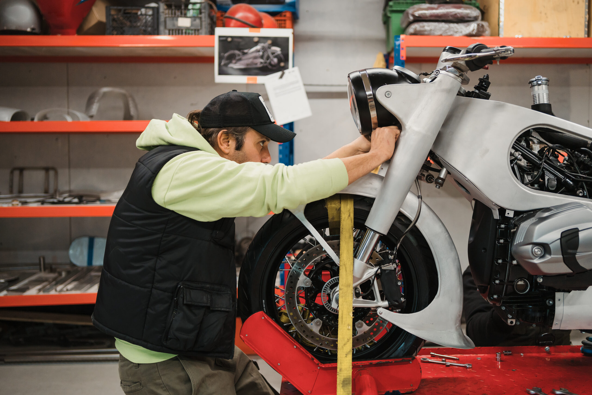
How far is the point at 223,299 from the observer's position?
3.48ft

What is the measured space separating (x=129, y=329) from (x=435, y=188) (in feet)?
8.42

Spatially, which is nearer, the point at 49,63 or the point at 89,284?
the point at 89,284

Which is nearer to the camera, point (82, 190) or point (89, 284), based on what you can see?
point (89, 284)

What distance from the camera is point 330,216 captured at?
3.65 feet

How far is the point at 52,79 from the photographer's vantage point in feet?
9.46

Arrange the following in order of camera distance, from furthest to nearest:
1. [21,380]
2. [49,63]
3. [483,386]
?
1. [49,63]
2. [21,380]
3. [483,386]

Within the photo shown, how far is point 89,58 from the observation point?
9.32 feet

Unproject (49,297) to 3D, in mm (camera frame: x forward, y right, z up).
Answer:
(2268, -1465, -597)

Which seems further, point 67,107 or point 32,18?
point 67,107

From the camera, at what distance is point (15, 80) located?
113 inches

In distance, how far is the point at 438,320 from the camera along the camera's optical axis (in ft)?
3.55

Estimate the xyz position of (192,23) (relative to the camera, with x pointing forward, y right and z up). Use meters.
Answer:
(2.38, -0.65, 1.09)

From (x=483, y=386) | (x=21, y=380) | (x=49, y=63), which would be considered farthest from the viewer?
(x=49, y=63)

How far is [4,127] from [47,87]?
73 centimetres

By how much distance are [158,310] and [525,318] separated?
3.45 feet

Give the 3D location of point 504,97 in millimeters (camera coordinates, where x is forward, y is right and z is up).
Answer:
(2943, 1615, 770)

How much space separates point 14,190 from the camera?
114 inches

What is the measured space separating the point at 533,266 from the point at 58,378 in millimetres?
2510

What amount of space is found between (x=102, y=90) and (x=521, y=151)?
2552 millimetres

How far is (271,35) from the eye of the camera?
2.31 metres

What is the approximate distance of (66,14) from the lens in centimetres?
235

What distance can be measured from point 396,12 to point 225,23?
117 cm
